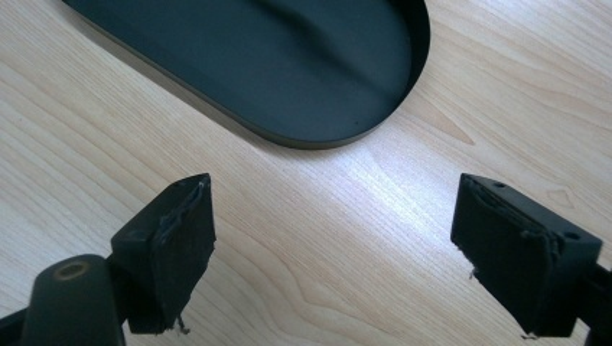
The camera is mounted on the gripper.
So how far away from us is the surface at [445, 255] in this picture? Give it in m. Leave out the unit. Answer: 0.217
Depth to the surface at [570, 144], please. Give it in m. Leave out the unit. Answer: 0.231
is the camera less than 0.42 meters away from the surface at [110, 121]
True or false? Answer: True.
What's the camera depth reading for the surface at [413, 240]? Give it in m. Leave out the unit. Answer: 0.218
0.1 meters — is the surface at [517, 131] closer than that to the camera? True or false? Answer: False.
